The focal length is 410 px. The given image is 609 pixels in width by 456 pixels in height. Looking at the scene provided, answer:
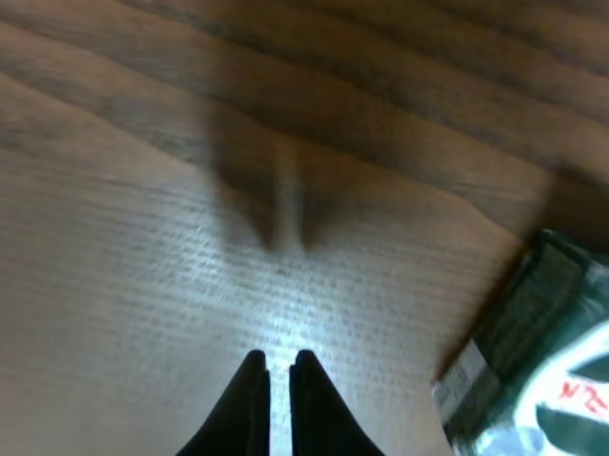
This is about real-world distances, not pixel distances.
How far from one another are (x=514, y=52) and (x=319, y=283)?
0.078 metres

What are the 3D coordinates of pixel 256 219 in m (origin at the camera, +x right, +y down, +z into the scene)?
(-0.014, -0.002, 0.116)

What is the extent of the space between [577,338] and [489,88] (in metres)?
0.063

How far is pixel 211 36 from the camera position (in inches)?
3.96

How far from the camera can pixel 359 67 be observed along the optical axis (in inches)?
4.07

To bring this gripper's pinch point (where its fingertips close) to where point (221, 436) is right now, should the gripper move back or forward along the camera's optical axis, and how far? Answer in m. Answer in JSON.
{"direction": "back", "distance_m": 0.034}

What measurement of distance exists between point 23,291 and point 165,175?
6.2cm

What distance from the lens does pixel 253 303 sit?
0.124 metres

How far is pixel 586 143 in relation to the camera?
0.110m

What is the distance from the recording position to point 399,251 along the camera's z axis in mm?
119

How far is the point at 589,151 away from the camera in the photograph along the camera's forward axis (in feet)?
0.364

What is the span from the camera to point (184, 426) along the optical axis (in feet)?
0.459

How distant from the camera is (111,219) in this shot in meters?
0.116

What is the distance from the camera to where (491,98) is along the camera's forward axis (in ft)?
0.349

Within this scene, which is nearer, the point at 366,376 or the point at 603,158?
the point at 603,158

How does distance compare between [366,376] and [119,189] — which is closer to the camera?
[119,189]

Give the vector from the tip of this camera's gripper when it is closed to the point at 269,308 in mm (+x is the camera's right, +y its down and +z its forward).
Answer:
(-3, -9, 30)

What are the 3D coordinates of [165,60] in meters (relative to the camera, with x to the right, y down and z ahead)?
(-0.035, -0.043, 0.102)

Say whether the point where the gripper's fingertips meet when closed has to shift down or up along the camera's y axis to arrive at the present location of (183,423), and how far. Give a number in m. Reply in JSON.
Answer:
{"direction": "down", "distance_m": 0.034}

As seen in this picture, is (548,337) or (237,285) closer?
(548,337)

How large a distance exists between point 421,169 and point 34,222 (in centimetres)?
11.2

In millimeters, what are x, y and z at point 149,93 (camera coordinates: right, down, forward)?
(-41, -35, 105)

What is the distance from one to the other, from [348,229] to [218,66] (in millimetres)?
55

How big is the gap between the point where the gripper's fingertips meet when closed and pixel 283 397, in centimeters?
4.7

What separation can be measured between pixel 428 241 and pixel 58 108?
0.107 m
